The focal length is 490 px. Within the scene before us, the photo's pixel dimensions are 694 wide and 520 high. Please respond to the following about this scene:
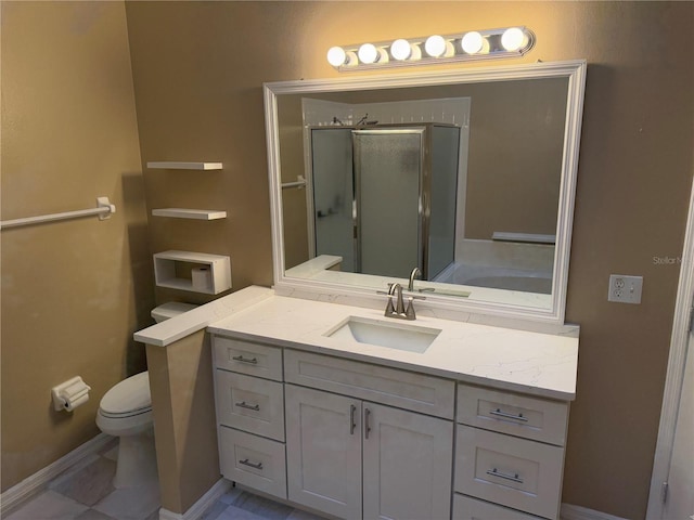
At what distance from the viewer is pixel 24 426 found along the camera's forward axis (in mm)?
2242

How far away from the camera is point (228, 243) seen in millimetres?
2555

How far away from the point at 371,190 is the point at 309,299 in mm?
604

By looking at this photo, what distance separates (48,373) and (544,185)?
235 centimetres

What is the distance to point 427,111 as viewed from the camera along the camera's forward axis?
80.0 inches

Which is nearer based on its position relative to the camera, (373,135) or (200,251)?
(373,135)

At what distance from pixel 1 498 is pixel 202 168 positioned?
5.59 ft

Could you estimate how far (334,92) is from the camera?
214 cm

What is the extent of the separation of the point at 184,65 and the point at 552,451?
230 centimetres

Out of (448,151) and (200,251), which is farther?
(200,251)

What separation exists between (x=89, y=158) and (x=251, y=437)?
154 centimetres

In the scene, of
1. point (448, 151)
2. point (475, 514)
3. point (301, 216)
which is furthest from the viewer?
point (301, 216)

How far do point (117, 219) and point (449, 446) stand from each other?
6.55ft

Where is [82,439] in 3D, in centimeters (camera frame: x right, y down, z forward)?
(-134, 91, 252)

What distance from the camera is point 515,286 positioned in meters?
2.03

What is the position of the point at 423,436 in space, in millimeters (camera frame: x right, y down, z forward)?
(269, 620, 1741)

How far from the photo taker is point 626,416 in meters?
1.89

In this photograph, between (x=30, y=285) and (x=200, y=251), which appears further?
(x=200, y=251)

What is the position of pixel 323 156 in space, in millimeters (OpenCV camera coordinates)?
(-110, -488, 2330)

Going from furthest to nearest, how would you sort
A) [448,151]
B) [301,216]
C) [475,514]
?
[301,216]
[448,151]
[475,514]

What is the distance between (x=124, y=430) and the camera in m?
2.21

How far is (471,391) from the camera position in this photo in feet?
5.36

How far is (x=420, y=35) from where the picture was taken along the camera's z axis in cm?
195
